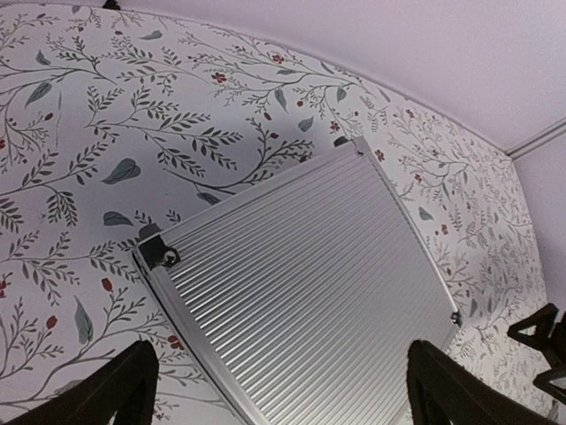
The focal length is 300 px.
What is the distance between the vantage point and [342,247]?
0.205 meters

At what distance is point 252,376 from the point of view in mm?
148

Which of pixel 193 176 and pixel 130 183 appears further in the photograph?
pixel 193 176

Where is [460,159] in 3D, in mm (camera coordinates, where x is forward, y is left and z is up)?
(480, -328, 89)

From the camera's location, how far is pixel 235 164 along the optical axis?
26.3 centimetres

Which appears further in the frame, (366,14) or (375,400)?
(366,14)

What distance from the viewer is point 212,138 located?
261mm

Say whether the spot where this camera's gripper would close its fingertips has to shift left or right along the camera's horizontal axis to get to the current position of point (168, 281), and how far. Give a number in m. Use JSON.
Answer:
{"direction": "left", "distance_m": 0.058}

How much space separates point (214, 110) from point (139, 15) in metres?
0.162

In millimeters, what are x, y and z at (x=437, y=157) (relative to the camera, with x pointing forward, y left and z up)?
(437, -252, 83)

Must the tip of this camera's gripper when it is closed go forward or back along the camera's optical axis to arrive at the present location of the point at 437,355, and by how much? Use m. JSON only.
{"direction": "back", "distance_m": 0.017}

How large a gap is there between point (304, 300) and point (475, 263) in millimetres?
359

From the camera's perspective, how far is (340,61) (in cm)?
40.9

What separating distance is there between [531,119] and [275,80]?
675 mm

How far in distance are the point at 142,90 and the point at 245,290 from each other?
20.5cm

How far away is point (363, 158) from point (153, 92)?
199mm

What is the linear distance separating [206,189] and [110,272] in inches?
3.98

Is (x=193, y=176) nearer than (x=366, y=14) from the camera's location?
Yes

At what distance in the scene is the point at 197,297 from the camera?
151 mm

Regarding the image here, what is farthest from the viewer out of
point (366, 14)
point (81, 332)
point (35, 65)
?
point (366, 14)

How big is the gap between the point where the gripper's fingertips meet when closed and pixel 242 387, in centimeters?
7.1

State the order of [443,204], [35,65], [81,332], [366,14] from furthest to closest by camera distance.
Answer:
[443,204] > [366,14] > [35,65] > [81,332]

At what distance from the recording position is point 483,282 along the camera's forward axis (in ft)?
1.284

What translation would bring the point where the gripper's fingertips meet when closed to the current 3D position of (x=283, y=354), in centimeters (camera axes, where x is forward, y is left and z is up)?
(6.6, -0.1, -3.2)

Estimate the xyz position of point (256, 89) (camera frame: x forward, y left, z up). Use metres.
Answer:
(0.306, 0.026, 0.127)

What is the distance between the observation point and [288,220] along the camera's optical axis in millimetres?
192

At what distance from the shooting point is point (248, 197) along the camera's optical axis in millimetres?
184
